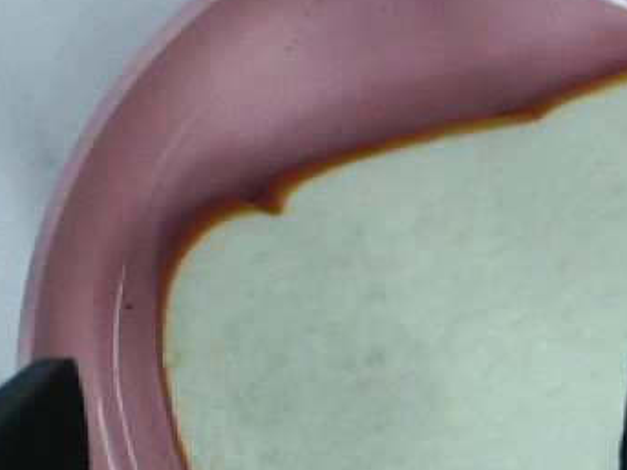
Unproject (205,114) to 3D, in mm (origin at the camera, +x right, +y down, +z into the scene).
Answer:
(-25, -27, 205)

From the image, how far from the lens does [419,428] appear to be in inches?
7.89

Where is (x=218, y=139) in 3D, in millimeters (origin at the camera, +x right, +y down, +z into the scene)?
(-22, -22, 208)

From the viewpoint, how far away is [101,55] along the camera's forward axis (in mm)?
215

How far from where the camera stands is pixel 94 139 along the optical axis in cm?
18.5

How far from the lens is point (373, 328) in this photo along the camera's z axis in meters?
0.198

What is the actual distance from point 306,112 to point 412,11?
3.4 centimetres

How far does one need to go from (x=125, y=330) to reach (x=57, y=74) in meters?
0.062

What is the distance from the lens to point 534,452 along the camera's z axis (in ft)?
0.664

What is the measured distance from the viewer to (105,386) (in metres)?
0.210

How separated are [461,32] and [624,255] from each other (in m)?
0.063

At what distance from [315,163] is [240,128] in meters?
0.019

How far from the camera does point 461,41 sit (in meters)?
0.208

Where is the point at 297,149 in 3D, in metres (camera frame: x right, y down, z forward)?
(-0.004, -0.020, 0.211)

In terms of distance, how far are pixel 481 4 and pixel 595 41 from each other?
0.028m

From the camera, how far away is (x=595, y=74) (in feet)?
0.685

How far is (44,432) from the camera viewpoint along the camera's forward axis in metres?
0.107
